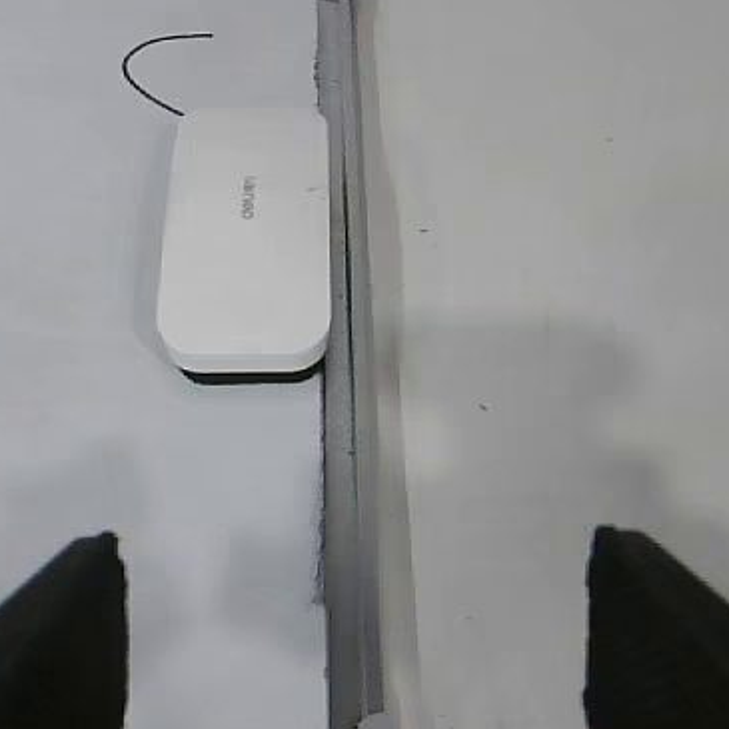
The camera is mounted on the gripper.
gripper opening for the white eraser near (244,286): 6.0 cm
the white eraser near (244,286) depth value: 34.6 cm
